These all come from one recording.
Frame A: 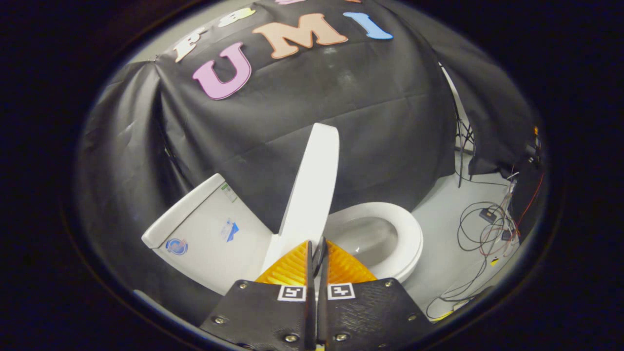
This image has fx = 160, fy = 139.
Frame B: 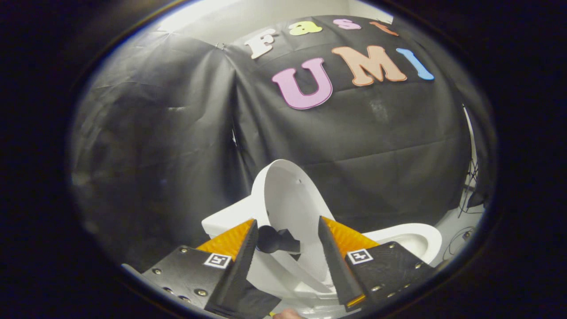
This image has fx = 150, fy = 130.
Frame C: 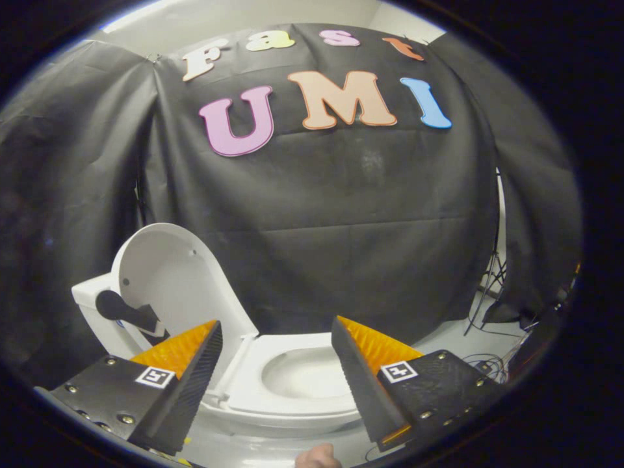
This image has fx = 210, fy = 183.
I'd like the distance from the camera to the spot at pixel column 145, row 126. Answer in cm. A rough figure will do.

54 cm

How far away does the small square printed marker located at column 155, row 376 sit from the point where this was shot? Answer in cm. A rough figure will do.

5 cm

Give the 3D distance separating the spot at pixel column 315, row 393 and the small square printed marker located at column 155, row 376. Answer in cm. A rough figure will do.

49 cm

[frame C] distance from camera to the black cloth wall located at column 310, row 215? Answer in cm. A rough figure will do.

70 cm

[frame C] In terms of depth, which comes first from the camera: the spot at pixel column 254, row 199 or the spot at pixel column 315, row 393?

The spot at pixel column 315, row 393

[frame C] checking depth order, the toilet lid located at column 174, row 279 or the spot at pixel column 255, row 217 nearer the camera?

The toilet lid located at column 174, row 279

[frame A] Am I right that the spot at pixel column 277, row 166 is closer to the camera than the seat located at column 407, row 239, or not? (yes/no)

No

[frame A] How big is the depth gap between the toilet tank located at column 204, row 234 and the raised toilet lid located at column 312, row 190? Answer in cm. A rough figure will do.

12 cm

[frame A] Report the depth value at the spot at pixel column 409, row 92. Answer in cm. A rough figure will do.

49 cm

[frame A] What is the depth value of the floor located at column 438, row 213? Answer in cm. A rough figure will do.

61 cm

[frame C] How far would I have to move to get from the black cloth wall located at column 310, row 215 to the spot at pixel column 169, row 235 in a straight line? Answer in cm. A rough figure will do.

44 cm

